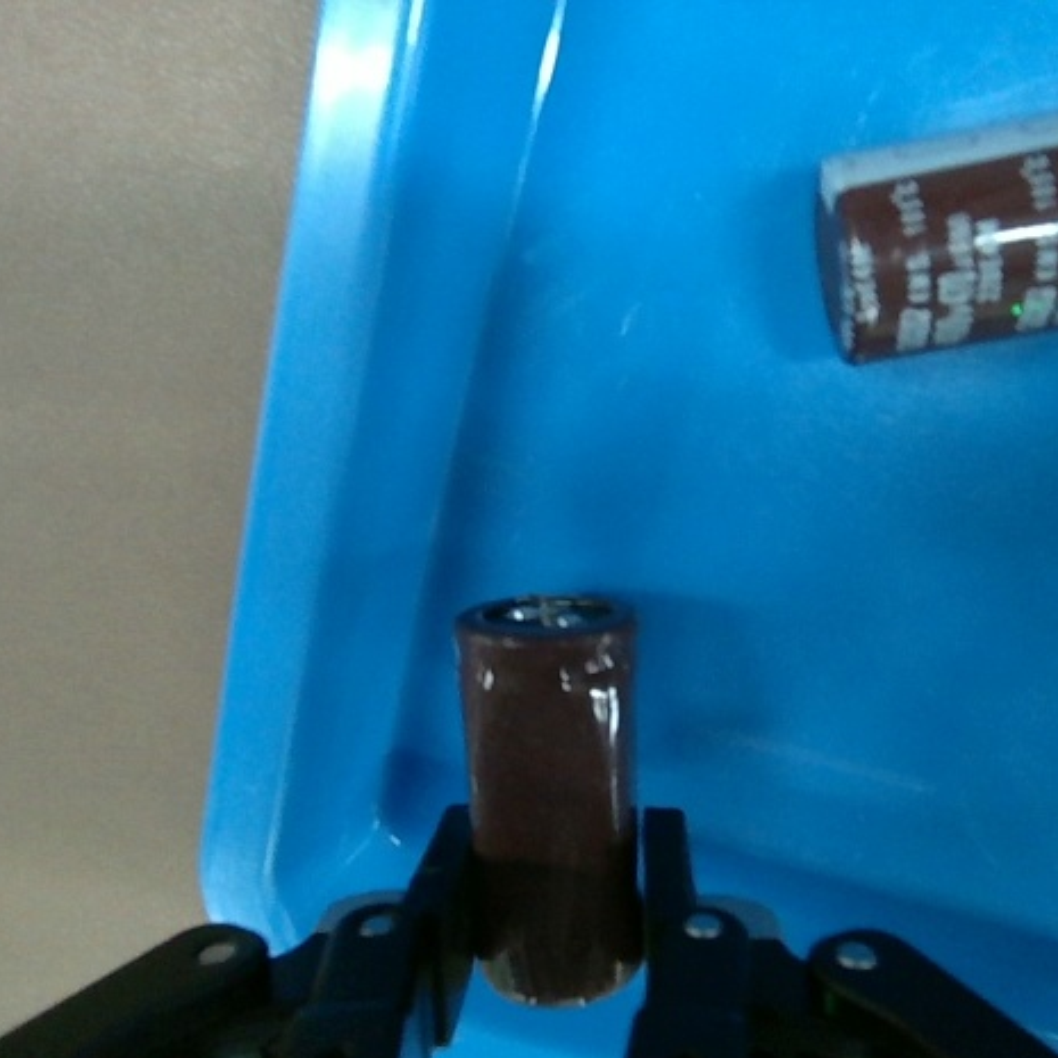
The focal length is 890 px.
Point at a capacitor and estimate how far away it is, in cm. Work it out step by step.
Position in the image: (551, 786)
Endpoints: (546, 596), (555, 1003)
Size in the image = sqrt((555 - 546)^2 + (1003 - 596)^2) = 407 px
Physical size: about 6.5 cm
Depth = focal length * physical size / size in the image = 890 * 6.5 / 407 = 14.2 cm
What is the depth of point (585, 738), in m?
0.136
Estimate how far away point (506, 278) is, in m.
0.145
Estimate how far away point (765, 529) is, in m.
0.156
